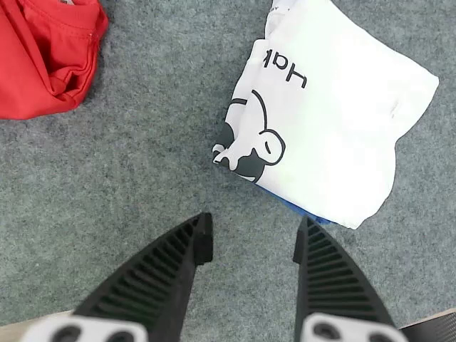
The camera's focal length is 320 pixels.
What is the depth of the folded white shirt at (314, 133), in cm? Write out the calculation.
Physical span ≈ 15.5 cm
Endpoints: (285, 200), (362, 29)
Span in pixels = sqrt((362 - 285)^2 + (200 - 29)^2) = 188 px
Depth = focal length * physical span / span in pixels = 320 * 15.5 / 188 = 26.4 cm
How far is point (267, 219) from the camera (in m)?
0.30
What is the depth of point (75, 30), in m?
0.23
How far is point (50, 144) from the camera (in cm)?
25.5
